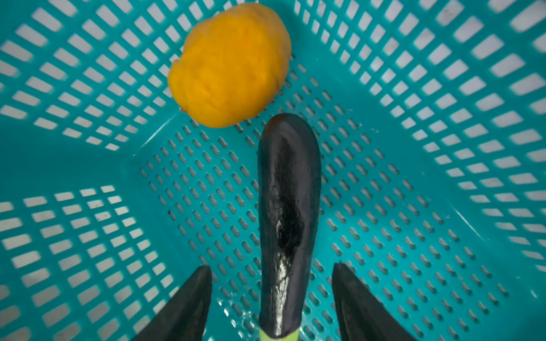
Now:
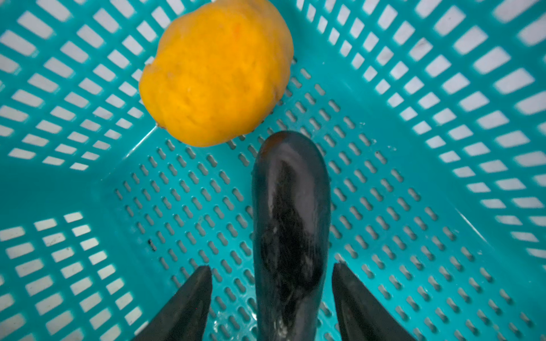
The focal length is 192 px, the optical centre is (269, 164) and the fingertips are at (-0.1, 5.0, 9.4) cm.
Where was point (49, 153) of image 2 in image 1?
[91, 133]
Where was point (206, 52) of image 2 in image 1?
[223, 50]
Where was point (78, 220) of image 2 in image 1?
[111, 191]
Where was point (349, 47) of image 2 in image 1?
[338, 45]
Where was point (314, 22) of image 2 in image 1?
[308, 24]
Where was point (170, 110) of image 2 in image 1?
[193, 96]
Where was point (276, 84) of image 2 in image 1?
[277, 76]
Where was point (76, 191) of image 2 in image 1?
[109, 168]
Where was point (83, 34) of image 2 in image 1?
[126, 36]
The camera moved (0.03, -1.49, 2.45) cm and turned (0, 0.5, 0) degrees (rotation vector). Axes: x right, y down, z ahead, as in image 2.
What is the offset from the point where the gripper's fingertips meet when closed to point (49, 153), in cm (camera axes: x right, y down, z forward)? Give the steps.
In image 1: (91, 133)
Lens distortion: small
Without the rotation = (91, 133) rotated by (0, -0.5, 0) degrees = (88, 133)
Disparity in x = 88 - 49 = 39 px
Pixels from centre = 88 - 269 = -181 px
Depth = (focal length × move right - pixels from centre × move ahead) / disparity = (192 × 0.03 - (-181) × 2.45) / 39 = (5.76 - (-443.45)) / 39 = 449.21 / 39 = 11.5 cm
Right of the camera = (x - centre x) × depth / focal length = (49 - 269) × 11.5 / 192 = -13.2 cm
Down from the camera = (y - centre y) × depth / focal length = (153 - 164) × 11.5 / 192 = -0.7 cm
From the fingertips = (right, down, depth) - fingertips = (-13.2, -0.7, 11.5) - (-0.1, 5.0, 9.4) = (-13.1, -5.7, 2.1) cm
Between the fingers? no
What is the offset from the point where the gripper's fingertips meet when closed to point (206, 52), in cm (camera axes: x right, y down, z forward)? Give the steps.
In image 1: (223, 50)
Lens distortion: small
Without the rotation = (223, 50) rotated by (0, -0.5, 0) degrees = (221, 50)
Disparity in x = 221 - 206 = 15 px
Pixels from centre = 221 - 269 = -48 px
Depth = (focal length × move right - pixels from centre × move ahead) / disparity = (192 × 0.03 - (-48) × 2.45) / 15 = (5.76 - (-117.6)) / 15 = 123.36 / 15 = 8.2 cm
Right of the camera ≈ -2.7 cm
Down from the camera ≈ -4.5 cm
From the fingertips = (right, down, depth) - fingertips = (-2.7, -4.5, 8.2) - (-0.1, 5.0, 9.4) = (-2.6, -9.5, -1.2) cm
Between the fingers? no
